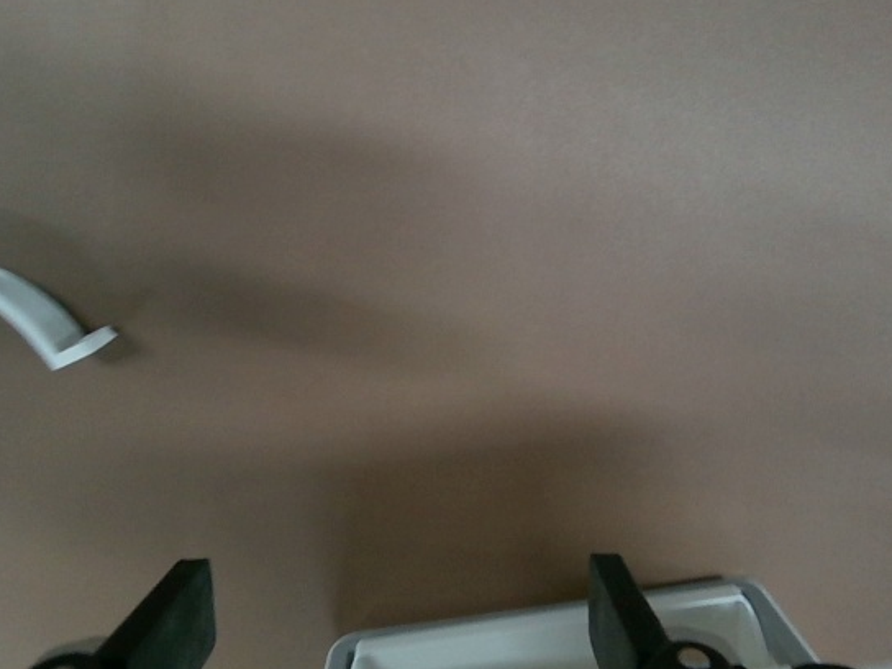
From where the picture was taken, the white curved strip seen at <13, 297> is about thirteen inches away.
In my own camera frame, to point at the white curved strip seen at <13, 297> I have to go up.
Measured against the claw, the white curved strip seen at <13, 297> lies left.
